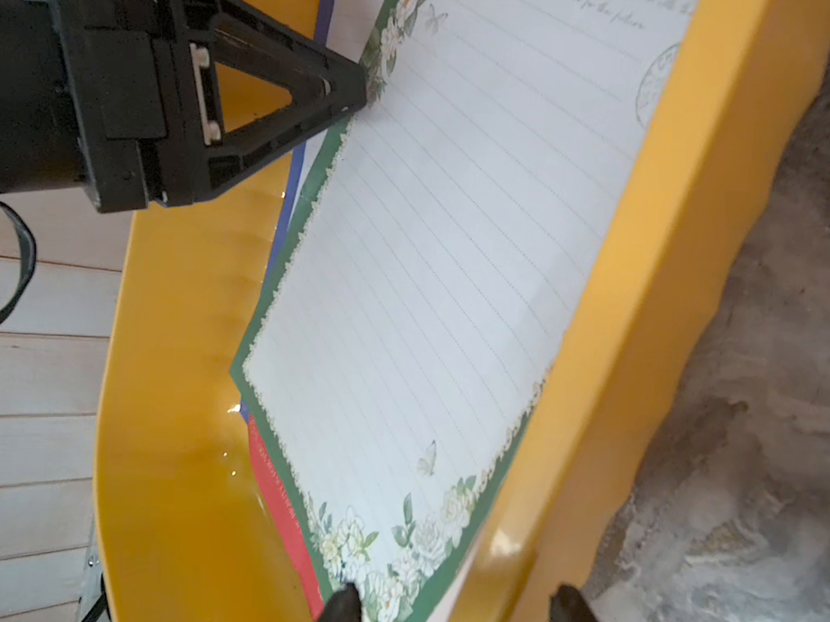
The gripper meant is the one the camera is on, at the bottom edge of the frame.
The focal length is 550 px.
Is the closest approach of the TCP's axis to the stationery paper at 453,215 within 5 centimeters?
yes

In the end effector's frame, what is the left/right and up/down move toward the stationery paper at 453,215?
3 millimeters left; 33 millimeters up

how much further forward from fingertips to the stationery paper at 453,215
112 millimeters

